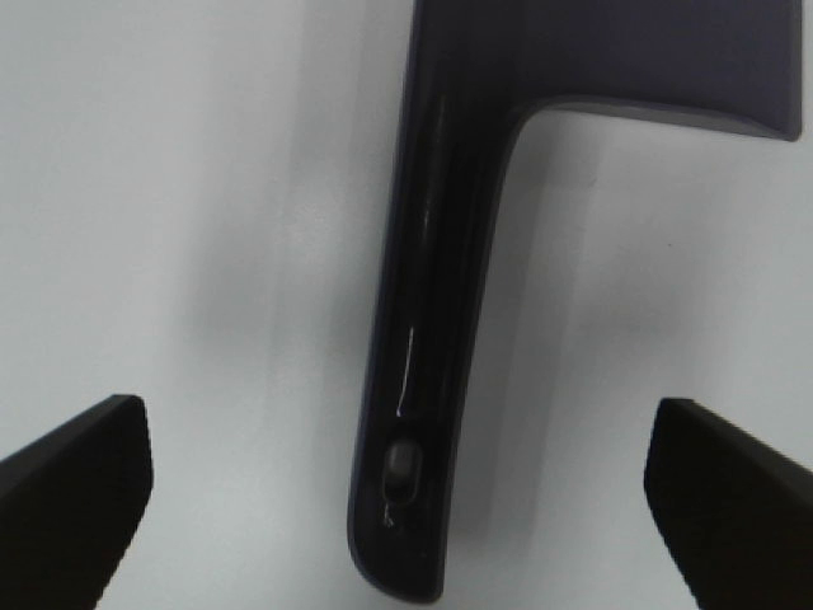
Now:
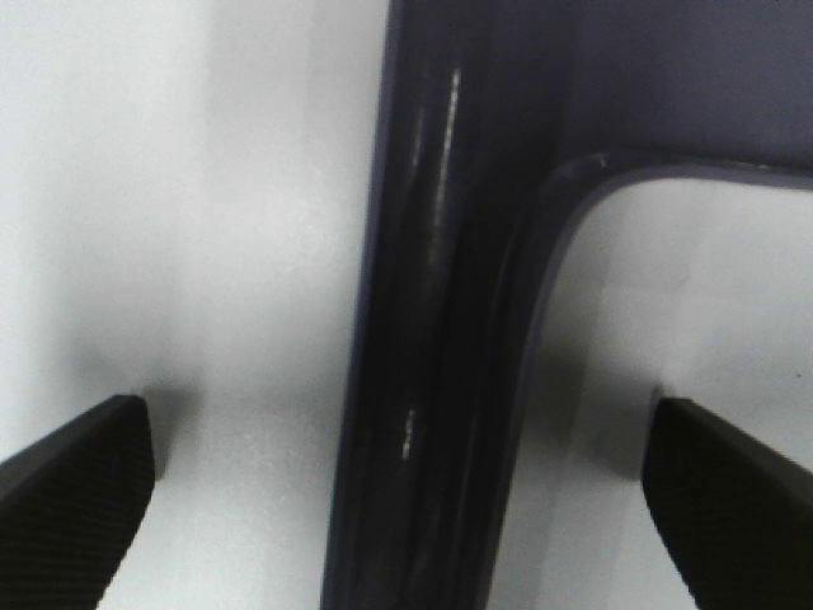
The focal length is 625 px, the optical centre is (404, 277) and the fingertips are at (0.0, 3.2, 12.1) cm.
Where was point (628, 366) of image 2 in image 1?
[561, 242]
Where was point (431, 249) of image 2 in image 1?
[435, 158]
